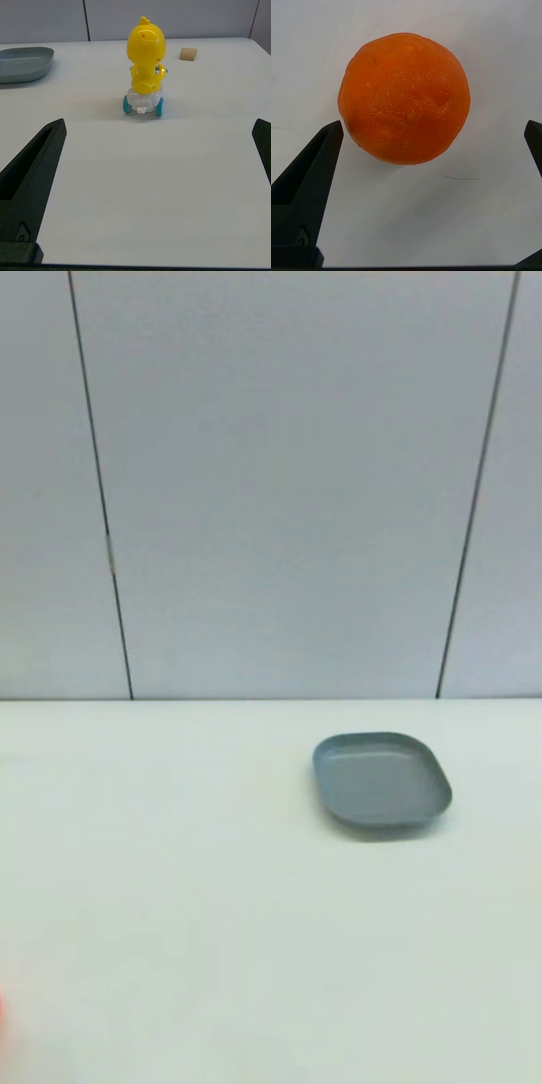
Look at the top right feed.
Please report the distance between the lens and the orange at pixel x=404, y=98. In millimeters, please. 111 millimeters
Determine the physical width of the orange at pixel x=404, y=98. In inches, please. 2.6 inches
